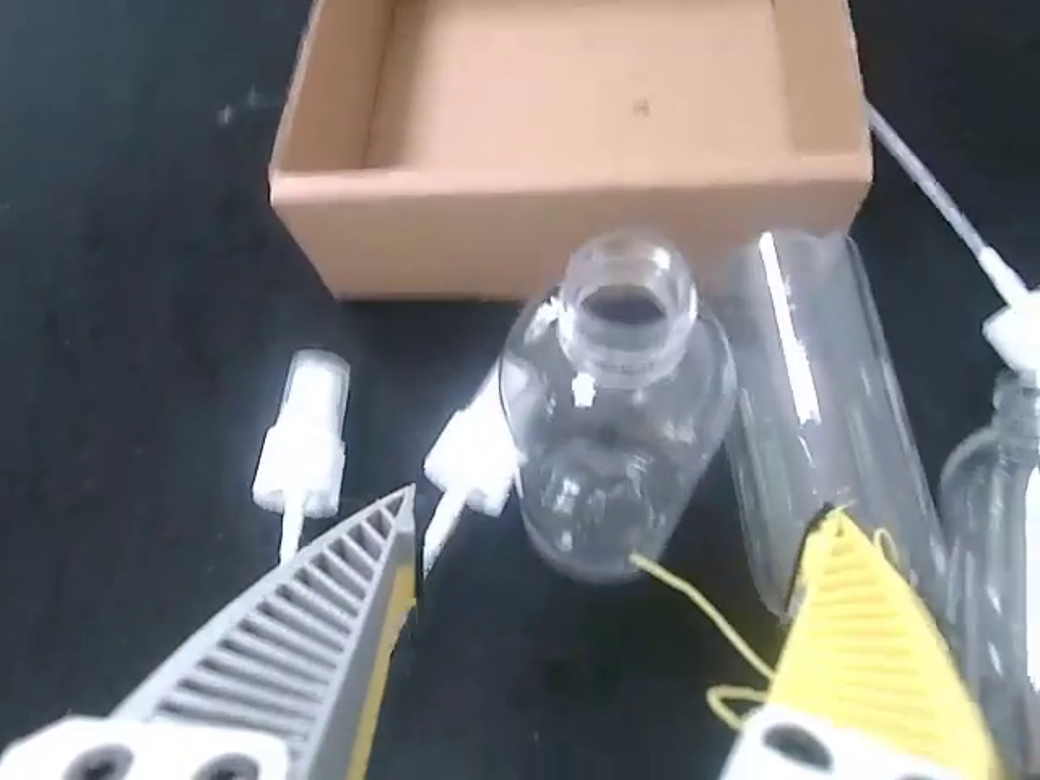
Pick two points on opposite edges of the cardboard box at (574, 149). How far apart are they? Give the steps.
Physical size ≈ 15.3 cm
Opposite edges: (275, 149), (868, 149)
Size in the image = 868 - 275 = 593 px
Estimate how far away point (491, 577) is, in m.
0.21
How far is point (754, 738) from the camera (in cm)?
7.6
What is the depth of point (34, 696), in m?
0.21
